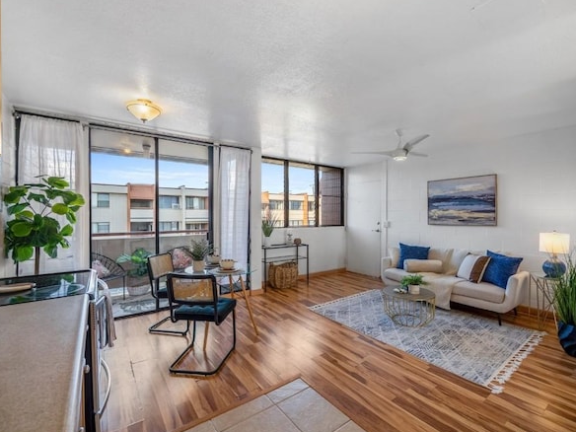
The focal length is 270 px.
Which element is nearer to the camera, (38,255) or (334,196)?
(38,255)

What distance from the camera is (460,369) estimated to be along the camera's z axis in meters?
2.43

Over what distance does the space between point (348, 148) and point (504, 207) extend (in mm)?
2507

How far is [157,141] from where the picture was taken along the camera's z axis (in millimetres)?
3888

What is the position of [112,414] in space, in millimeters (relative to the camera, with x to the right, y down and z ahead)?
(-1221, 1384, 1959)

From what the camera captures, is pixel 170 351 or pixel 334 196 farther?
pixel 334 196

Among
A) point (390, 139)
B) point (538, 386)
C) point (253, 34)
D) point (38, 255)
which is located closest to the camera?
point (253, 34)

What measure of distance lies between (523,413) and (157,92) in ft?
12.7

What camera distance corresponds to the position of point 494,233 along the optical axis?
4.10 meters

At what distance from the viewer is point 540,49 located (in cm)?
180

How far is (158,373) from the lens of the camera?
96.4 inches

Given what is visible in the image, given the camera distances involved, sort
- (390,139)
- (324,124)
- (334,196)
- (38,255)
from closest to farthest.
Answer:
1. (38,255)
2. (324,124)
3. (390,139)
4. (334,196)

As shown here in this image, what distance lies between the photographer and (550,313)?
3560mm

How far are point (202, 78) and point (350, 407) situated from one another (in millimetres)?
2801

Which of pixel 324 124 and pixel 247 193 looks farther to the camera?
pixel 247 193

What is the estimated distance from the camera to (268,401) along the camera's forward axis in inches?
80.9

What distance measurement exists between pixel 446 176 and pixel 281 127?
308 centimetres

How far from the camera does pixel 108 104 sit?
280 centimetres

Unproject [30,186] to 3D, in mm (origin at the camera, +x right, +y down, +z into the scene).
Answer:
(-2401, -277, 2569)

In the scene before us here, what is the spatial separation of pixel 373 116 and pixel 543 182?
268 centimetres

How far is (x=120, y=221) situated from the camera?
3.71 meters

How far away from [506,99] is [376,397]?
2.99 metres

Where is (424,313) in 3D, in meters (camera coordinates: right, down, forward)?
(1.86, 1.31, 3.69)
